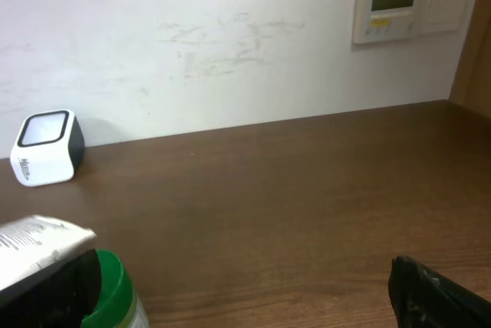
what's the side-to-side gap from the fingers to the green-lidded jar
A rough figure will do. Write numbers in words.
left: eight centimetres
What's the distance from my viewpoint to the green-lidded jar? A rough figure will do. Write numbers in words.
nineteen centimetres
